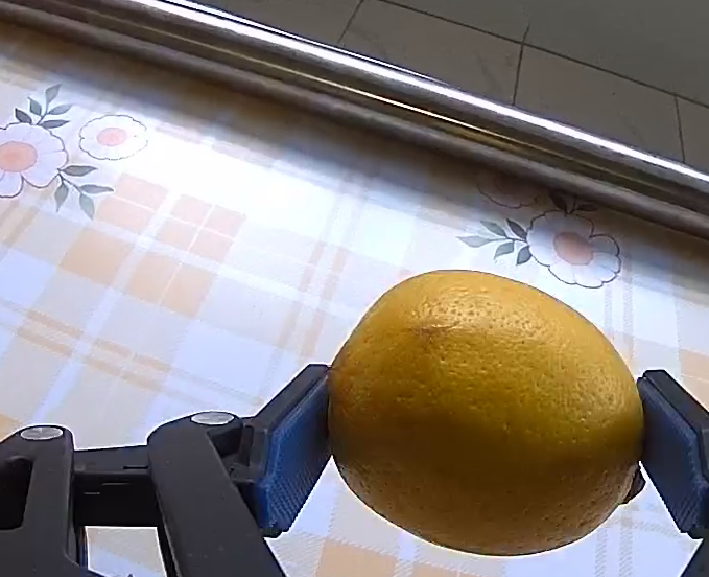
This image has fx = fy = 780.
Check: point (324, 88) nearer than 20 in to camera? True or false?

True

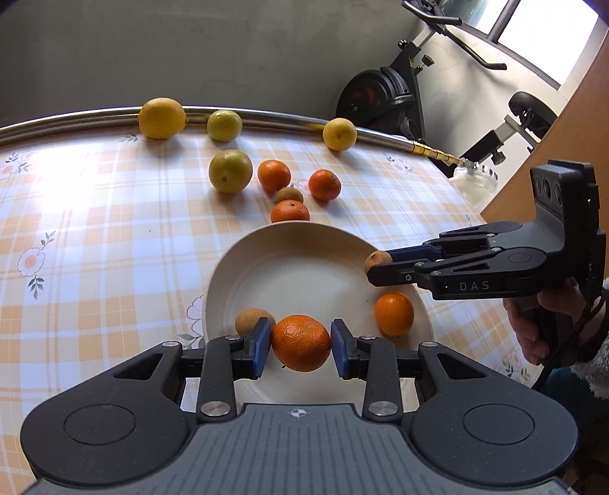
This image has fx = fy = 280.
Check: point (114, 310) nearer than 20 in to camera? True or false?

True

